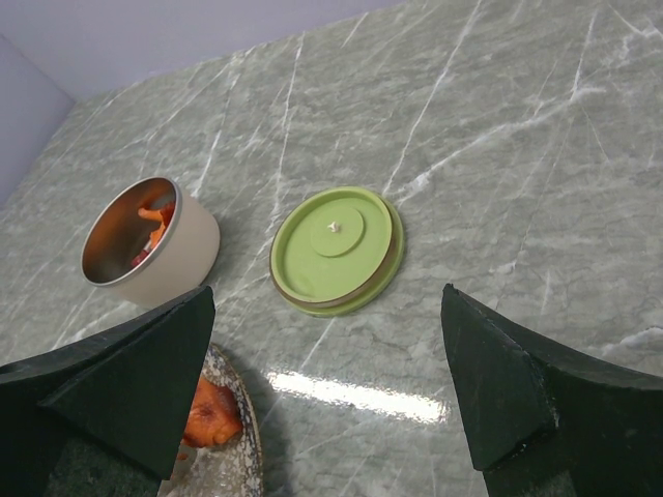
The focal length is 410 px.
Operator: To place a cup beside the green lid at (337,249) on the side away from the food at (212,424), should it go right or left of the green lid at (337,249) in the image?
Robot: right
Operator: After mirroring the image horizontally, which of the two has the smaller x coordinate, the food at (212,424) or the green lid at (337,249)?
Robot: the green lid
